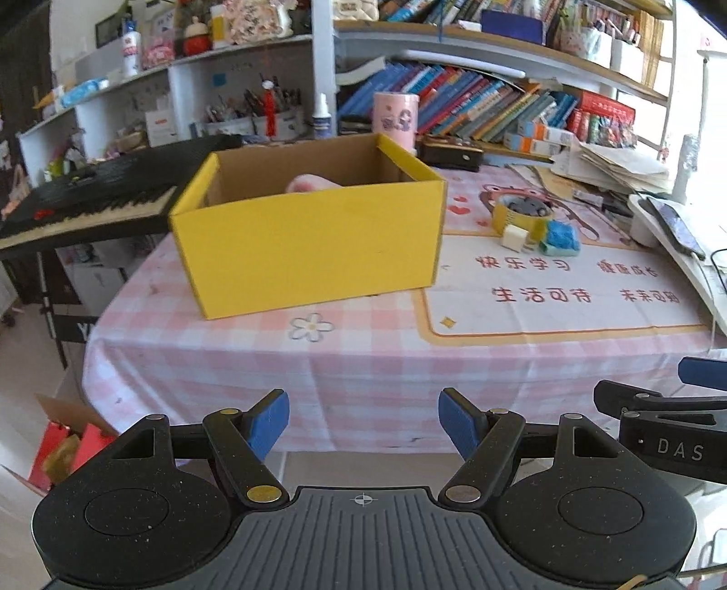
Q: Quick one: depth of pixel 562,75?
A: The camera is 66.9 centimetres from pixel 562,75.
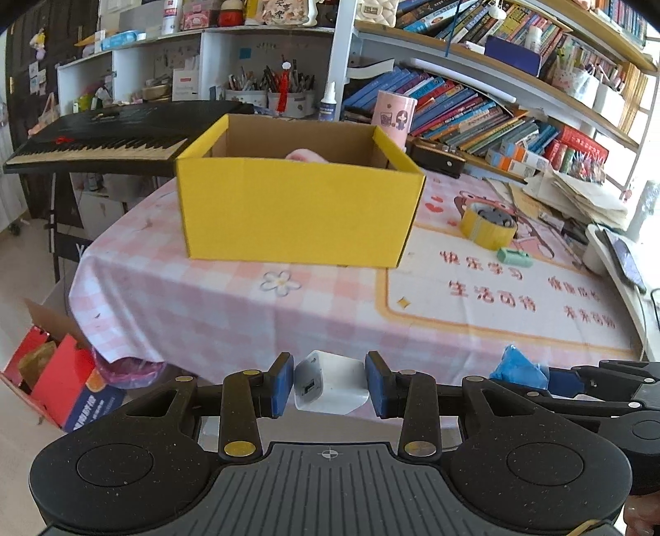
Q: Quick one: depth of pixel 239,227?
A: The camera is 28.7 centimetres from pixel 239,227.
